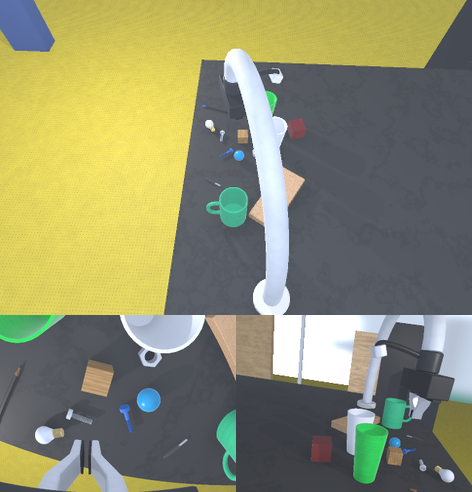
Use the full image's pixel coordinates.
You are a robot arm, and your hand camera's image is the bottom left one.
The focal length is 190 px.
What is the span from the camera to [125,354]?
24.6cm

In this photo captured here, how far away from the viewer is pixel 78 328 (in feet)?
0.738

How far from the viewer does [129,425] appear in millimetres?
285

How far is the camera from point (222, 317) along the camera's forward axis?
21.0 centimetres

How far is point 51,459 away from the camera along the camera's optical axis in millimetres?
1148

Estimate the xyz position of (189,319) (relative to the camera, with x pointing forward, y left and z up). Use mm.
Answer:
(148, -63, 70)

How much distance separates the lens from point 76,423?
0.286m

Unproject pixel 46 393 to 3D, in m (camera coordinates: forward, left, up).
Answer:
(0.260, 0.101, 0.014)

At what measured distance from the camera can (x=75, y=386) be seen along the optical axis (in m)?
0.260

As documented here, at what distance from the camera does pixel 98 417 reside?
11.22 inches
